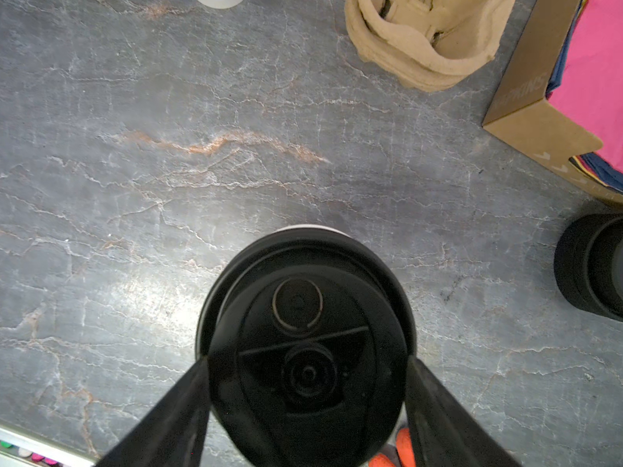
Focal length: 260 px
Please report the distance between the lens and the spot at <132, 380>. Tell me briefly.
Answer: In this image, the depth of the spot at <132, 380> is roughly 224 millimetres.
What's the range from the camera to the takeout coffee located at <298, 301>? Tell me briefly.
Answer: The takeout coffee located at <298, 301> sits 92 millimetres from the camera.
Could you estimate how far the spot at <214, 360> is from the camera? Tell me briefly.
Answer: The camera is separated from the spot at <214, 360> by 91 millimetres.
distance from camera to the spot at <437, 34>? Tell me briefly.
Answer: The distance between the lens and the spot at <437, 34> is 214 millimetres.
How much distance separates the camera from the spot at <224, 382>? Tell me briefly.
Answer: The spot at <224, 382> has a depth from the camera of 91 millimetres.
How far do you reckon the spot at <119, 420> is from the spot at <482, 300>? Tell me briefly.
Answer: The estimated distance from the spot at <482, 300> to the spot at <119, 420> is 338 millimetres.
